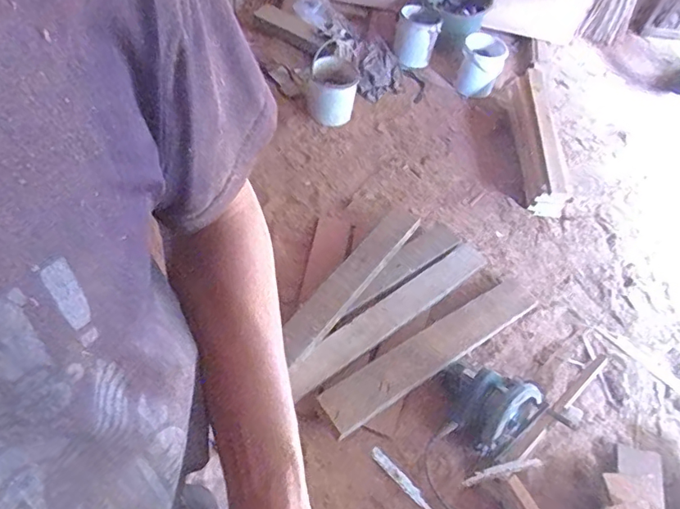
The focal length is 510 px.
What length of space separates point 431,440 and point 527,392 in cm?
25.9

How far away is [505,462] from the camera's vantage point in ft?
3.933

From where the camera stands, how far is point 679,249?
154.7 centimetres

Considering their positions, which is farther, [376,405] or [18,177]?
[376,405]

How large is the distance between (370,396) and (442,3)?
1.418 metres

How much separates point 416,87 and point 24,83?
185.4 cm

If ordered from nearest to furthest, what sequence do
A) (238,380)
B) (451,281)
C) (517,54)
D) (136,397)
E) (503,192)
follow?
(136,397) < (238,380) < (451,281) < (503,192) < (517,54)

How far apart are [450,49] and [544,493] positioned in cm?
149.3

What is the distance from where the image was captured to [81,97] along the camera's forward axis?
192 mm

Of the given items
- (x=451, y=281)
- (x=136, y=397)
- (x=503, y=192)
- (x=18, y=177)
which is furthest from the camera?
(x=503, y=192)

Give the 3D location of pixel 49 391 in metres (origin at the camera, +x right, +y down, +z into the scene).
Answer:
(-0.116, 0.055, 0.205)

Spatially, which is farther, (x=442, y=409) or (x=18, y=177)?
(x=442, y=409)

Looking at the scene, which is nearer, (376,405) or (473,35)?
(376,405)

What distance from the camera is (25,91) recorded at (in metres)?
0.170

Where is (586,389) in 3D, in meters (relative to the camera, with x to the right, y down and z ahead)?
(0.650, 0.358, 1.356)

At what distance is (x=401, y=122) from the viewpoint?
1843mm

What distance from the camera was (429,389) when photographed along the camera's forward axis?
131.2cm

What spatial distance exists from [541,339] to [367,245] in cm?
55.0

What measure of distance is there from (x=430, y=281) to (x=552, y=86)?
97.7 cm

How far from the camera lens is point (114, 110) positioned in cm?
20.9

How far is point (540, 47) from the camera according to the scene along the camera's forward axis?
207.3 cm

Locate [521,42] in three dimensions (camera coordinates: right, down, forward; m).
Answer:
(0.696, -0.815, 1.971)

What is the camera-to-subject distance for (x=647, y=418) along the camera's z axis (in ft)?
4.348
